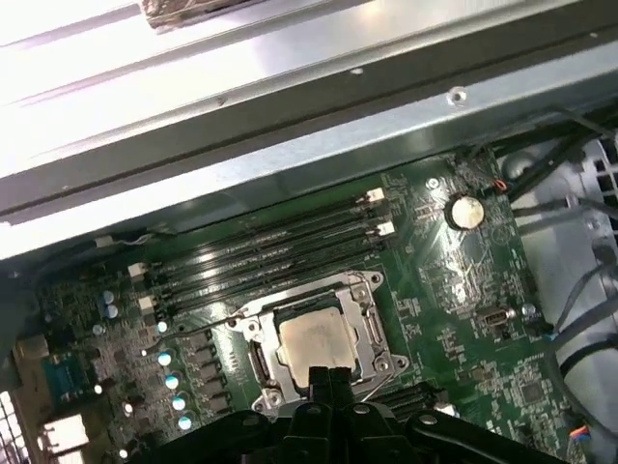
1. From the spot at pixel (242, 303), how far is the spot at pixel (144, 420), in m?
0.097 m
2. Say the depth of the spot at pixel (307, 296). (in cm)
23.8 cm
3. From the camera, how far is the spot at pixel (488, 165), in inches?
9.5 in
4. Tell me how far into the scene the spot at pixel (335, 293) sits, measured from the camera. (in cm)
23.5 cm
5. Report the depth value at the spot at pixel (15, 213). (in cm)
9.1 cm
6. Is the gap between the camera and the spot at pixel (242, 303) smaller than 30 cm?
yes
